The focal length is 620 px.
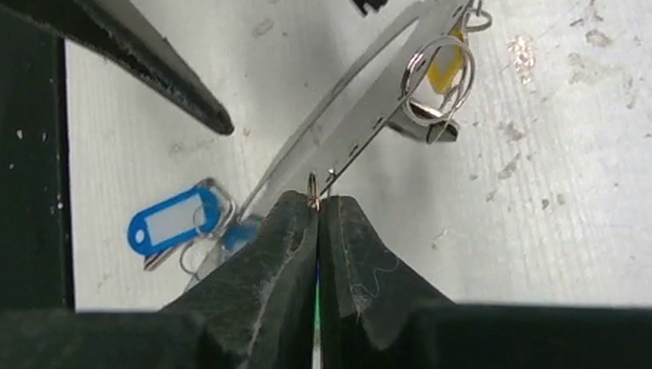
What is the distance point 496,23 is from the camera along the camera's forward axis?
0.28m

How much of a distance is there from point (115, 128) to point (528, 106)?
198 millimetres

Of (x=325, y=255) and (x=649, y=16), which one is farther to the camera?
(x=649, y=16)

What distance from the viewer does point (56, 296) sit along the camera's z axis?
306mm

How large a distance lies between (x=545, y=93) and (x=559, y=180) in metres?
0.04

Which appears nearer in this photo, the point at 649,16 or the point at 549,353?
the point at 549,353

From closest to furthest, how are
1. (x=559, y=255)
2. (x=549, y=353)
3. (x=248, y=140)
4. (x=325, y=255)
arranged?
(x=549, y=353) < (x=325, y=255) < (x=559, y=255) < (x=248, y=140)

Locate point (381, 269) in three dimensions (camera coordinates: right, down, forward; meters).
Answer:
(0.009, 0.013, 0.097)

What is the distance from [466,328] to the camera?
0.03 meters

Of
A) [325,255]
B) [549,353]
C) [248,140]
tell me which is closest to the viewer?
[549,353]

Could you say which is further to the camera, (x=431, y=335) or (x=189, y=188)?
(x=189, y=188)

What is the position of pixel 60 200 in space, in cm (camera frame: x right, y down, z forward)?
(-13.2, 0.8, 31.1)

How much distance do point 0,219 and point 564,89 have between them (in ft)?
0.92

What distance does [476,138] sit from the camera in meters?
0.27

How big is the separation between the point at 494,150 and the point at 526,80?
35mm

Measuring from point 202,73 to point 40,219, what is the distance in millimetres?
109

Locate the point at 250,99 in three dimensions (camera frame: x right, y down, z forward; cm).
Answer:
(-3.6, -4.1, 29.7)

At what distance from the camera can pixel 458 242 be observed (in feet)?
0.89

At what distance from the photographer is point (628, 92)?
0.26m

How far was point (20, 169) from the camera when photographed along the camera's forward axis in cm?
31.7

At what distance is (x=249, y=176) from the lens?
0.29m

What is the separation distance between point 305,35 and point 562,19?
11.8 centimetres

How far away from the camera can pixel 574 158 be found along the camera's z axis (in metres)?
0.26
